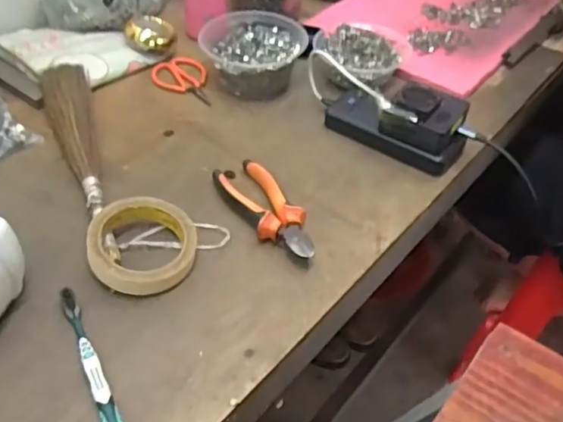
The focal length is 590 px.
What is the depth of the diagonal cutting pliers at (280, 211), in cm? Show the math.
Opposite edges: (219, 170), (302, 258)
Physical span across the view ≈ 12.3 cm
Span in the image = √((302 − 219)² + (258 − 170)²) = 121 px
Depth = focal length × physical span / span in the image = 590 × 12.3 / 121 = 60.0 cm
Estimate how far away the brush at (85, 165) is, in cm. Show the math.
Opposite edges: (78, 65), (113, 262)
Physical span across the view ≈ 21.6 cm
Span in the image = √((113 − 78)² + (262 − 65)²) = 200 px
Depth = focal length × physical span / span in the image = 590 × 21.6 / 200 = 63.7 cm
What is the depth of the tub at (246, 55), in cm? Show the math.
Opposite edges: (197, 40), (309, 40)
Physical span across the view ≈ 14.6 cm
Span in the image = 309 − 197 = 112 px
Depth = focal length × physical span / span in the image = 590 × 14.6 / 112 = 76.9 cm
